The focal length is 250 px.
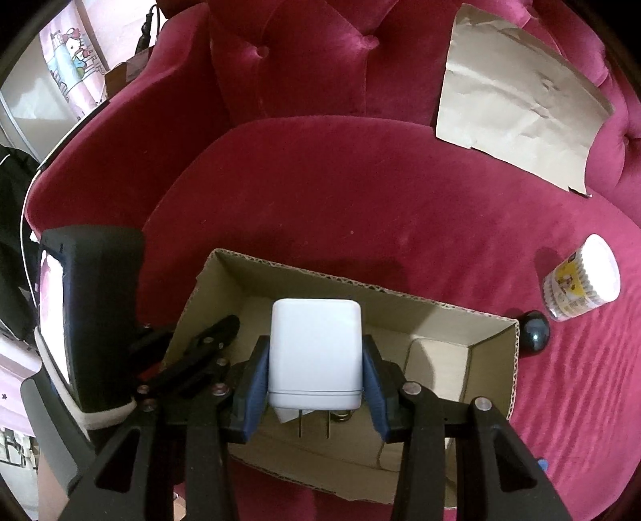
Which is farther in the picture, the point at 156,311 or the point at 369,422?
the point at 156,311

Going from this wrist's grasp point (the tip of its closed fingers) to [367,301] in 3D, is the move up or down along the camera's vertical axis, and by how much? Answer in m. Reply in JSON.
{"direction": "up", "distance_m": 0.021}

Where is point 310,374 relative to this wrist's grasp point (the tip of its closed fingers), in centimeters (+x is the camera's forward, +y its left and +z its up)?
(-3.2, 0.4, -0.4)

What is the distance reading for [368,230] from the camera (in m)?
0.230

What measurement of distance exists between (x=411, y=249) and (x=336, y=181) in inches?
4.59

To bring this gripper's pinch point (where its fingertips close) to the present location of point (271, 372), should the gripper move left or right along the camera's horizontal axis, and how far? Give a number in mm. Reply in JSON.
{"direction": "left", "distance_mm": 20}

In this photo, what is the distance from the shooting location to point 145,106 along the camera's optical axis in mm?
231

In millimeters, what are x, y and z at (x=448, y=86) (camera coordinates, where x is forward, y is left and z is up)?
(228, -185, 267)

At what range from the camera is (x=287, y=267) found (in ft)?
0.483

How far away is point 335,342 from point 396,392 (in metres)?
0.036

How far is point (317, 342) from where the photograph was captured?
103mm

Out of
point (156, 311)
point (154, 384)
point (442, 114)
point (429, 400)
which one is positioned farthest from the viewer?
point (442, 114)

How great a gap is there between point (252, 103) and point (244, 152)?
0.143 metres

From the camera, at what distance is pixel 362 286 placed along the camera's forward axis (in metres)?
0.135

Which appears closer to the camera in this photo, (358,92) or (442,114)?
(442,114)

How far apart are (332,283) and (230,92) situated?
0.448 m

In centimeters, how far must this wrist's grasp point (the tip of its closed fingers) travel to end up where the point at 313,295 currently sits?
4.8

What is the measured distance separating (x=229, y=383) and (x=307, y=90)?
0.428 meters

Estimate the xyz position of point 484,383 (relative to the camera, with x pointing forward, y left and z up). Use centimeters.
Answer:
(12.7, -11.4, -7.2)

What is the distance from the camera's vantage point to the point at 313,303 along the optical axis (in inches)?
4.33

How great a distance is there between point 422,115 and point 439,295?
0.299 metres

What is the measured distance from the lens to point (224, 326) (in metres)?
0.179

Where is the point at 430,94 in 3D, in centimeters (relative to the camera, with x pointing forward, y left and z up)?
(26.5, -17.1, 27.4)

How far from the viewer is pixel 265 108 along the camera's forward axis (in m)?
0.370

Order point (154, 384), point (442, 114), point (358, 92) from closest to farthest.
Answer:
point (154, 384)
point (442, 114)
point (358, 92)

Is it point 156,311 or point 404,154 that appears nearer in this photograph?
point 156,311

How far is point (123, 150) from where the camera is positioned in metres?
0.232
